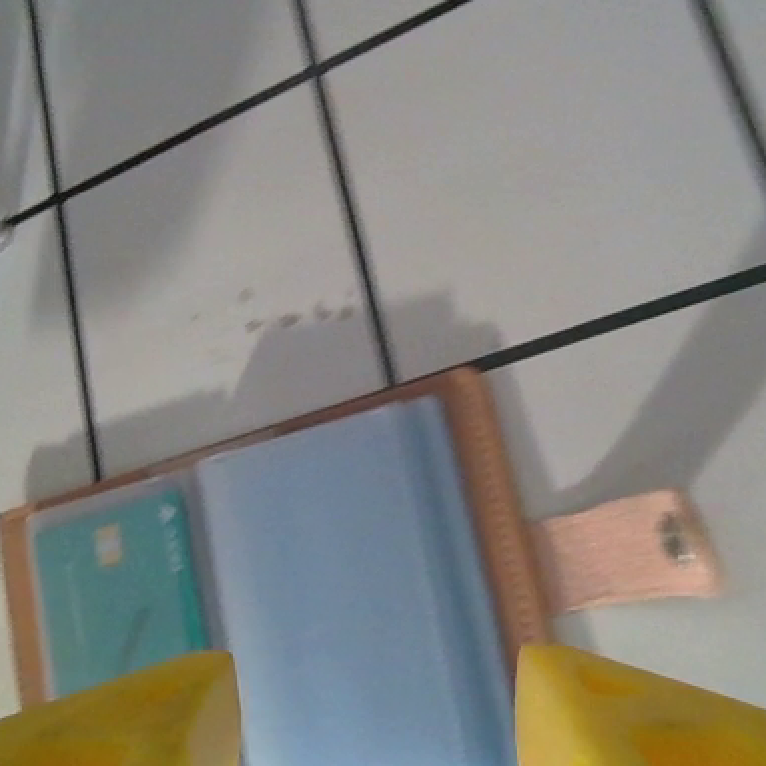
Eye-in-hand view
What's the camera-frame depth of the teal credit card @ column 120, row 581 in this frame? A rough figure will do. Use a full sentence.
In this image, the depth of the teal credit card @ column 120, row 581 is roughly 23 cm.
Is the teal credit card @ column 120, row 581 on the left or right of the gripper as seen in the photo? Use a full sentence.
Measured against the claw, the teal credit card @ column 120, row 581 lies left.
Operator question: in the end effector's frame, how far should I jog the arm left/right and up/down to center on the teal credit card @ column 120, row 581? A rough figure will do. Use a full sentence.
The in-plane displacement from the gripper axis to the teal credit card @ column 120, row 581 amounts to 7 cm to the left and 7 cm down.
